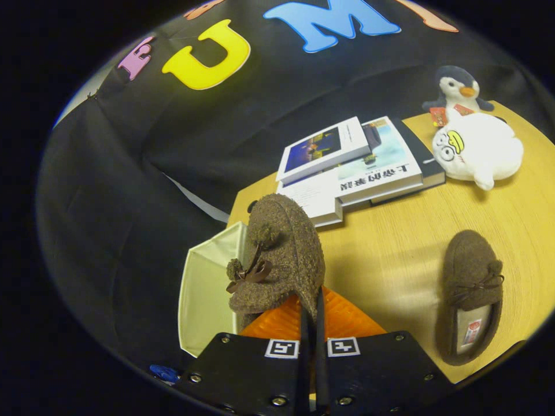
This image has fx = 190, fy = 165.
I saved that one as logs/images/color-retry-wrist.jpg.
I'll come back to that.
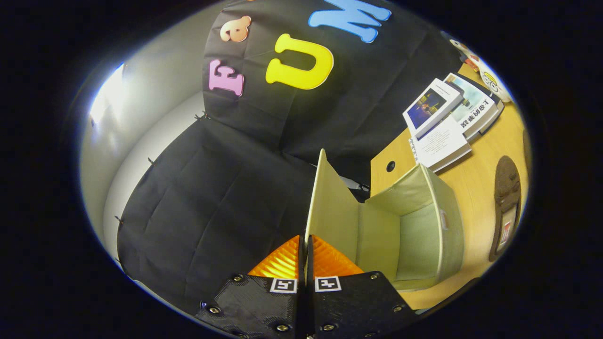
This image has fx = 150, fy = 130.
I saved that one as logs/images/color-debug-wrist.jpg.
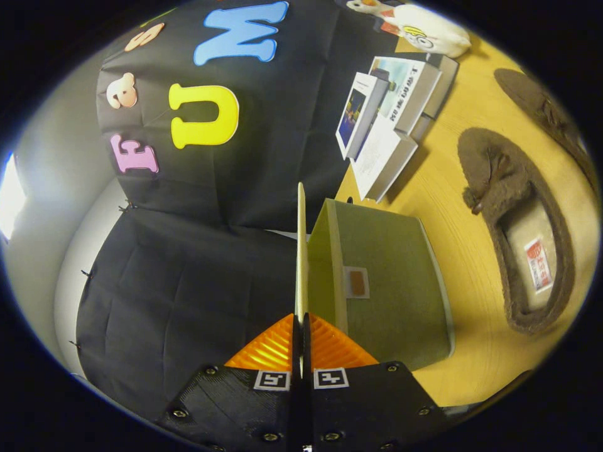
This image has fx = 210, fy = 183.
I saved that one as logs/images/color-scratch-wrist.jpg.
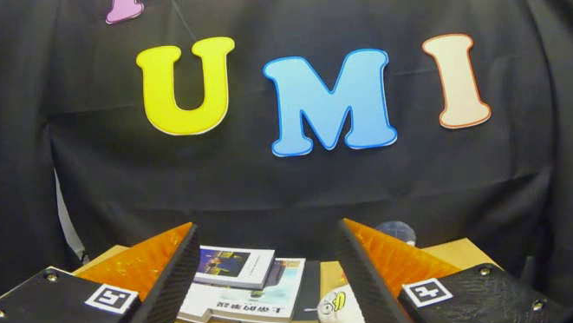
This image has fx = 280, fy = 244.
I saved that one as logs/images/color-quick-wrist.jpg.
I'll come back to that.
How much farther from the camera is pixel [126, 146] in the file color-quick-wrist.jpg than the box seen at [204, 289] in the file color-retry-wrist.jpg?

19.9 inches

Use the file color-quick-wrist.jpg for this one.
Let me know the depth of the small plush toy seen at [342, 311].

Approximately 17.2 inches

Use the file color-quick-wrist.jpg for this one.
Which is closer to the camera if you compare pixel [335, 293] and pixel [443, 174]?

Pixel [335, 293]

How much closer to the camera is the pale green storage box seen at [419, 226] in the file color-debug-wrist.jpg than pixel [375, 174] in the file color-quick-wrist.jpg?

18.3 inches

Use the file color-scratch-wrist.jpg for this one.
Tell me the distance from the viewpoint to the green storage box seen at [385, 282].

Approximately 8.0 inches

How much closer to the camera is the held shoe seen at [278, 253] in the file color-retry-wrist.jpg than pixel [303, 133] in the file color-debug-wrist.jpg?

30.3 inches

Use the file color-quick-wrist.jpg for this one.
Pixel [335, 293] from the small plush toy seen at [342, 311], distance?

Approximately 2.1 inches

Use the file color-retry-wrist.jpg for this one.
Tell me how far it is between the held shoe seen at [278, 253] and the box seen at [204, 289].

Approximately 12.0 inches

